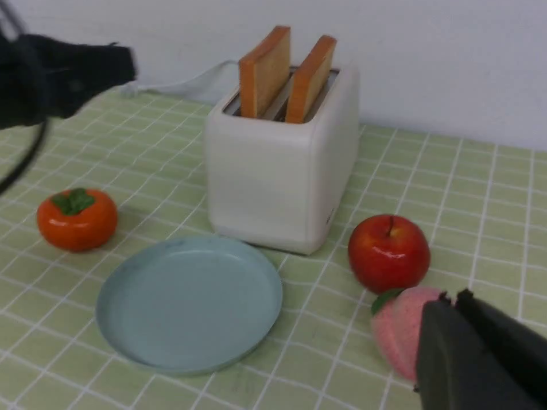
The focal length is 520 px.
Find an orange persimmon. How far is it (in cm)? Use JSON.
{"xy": [77, 219], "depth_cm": 59.5}
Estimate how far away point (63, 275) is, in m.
0.598
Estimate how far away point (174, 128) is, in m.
0.878
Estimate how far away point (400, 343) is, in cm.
43.4
